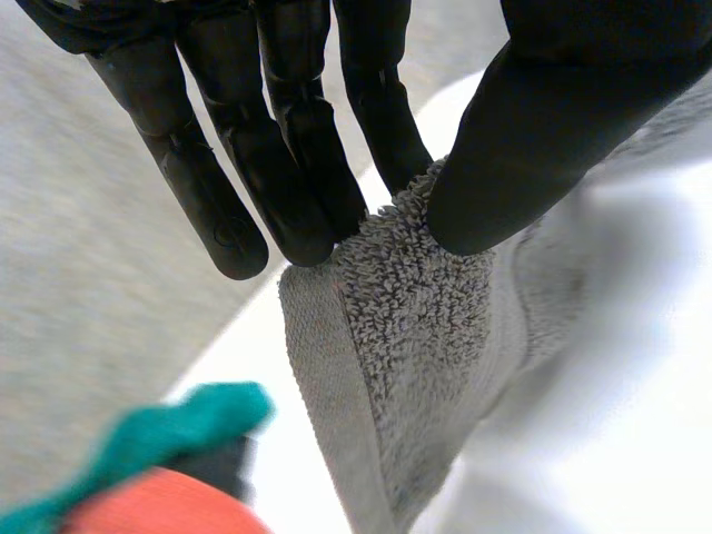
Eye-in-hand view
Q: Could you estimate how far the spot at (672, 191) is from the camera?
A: 34.0cm
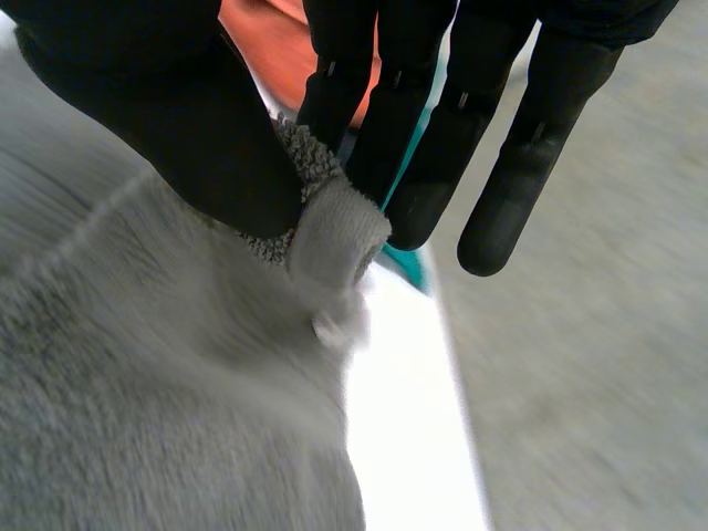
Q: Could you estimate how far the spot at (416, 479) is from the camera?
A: 39.3cm
